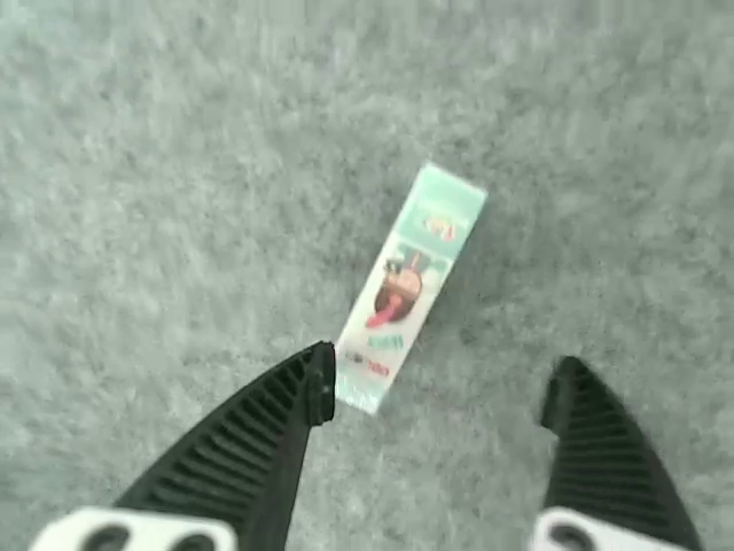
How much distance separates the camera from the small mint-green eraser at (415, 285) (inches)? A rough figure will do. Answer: 5 in
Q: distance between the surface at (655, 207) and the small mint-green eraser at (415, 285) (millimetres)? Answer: 65 mm
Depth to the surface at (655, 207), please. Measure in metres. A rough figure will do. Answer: 0.13 m
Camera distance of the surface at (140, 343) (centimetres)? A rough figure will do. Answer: 15 cm
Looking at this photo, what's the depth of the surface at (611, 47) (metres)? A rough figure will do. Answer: 0.13 m
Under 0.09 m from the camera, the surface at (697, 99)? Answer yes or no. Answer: No
